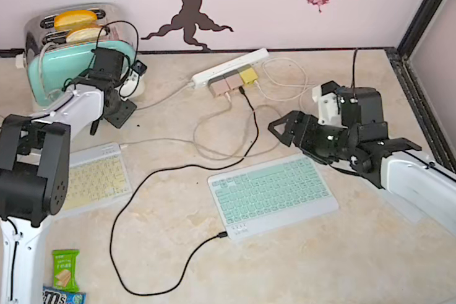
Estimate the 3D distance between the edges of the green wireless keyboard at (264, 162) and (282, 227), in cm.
14.5
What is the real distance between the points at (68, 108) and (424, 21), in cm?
96.9
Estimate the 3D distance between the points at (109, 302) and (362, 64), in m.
0.876
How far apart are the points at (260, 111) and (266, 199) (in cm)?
23.5
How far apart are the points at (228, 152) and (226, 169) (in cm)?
4.8
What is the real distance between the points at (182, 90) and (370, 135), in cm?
51.6
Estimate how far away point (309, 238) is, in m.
0.907
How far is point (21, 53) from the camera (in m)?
1.062
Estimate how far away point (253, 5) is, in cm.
118.1
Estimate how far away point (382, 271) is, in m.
0.865
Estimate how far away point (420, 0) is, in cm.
115.0
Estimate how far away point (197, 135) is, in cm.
104.6
